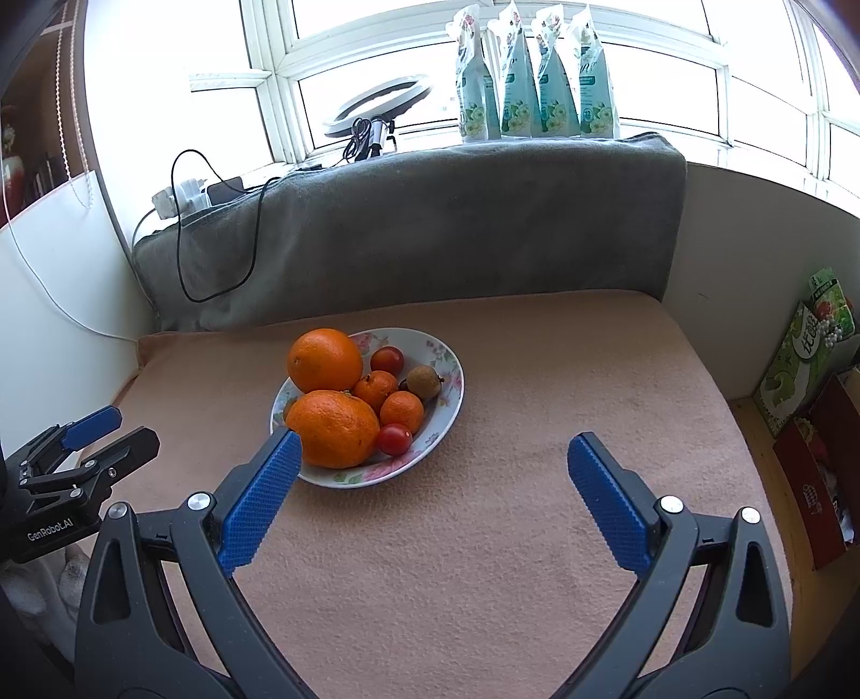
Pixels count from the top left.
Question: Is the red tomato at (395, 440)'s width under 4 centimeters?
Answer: yes

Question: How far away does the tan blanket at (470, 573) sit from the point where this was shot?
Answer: 17.0 centimeters

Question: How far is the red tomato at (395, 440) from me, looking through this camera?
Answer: 22.9 centimeters

